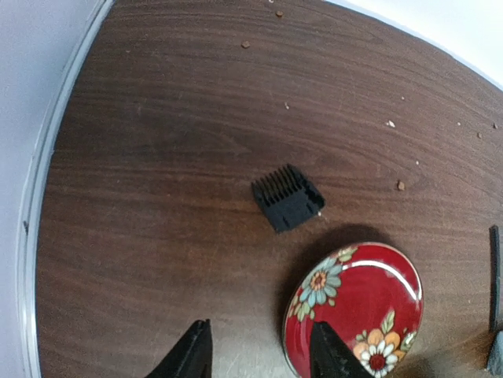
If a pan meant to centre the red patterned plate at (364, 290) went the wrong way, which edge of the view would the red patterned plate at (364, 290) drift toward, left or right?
right

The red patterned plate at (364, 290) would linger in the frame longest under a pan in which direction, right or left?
right

